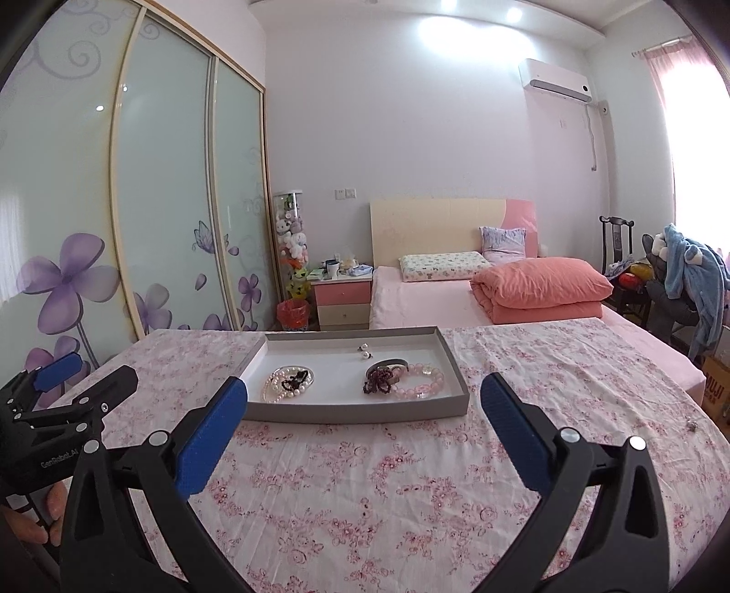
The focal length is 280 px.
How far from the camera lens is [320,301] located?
85.44 inches

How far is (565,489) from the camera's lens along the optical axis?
0.040 metres

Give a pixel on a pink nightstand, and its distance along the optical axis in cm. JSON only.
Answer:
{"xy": [342, 303], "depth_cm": 215.3}

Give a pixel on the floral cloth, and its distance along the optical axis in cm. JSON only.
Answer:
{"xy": [388, 478], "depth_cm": 23.6}

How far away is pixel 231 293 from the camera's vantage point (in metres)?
1.669

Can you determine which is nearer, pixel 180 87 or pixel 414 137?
pixel 180 87

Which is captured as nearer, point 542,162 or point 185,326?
point 185,326

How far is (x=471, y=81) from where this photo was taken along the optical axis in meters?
1.837

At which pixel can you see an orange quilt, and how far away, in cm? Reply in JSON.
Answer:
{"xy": [540, 284], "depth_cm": 110.6}

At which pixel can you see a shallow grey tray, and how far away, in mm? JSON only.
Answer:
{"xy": [356, 413], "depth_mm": 308}

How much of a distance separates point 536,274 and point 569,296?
0.196 m

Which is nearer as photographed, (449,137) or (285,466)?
(285,466)

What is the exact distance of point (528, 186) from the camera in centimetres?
209.1

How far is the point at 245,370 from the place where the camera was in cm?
41.3

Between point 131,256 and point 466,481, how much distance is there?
129.9cm

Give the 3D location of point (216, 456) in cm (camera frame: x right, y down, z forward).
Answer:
(-4.9, 5.4, 7.3)

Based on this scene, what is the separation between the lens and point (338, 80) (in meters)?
1.929

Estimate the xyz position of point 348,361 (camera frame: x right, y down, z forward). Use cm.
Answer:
(-2.7, 10.9, 46.1)

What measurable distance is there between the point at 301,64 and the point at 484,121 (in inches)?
68.16

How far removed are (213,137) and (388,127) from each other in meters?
1.394

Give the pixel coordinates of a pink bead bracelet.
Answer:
(419, 390)

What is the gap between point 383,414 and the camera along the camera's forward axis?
0.309m
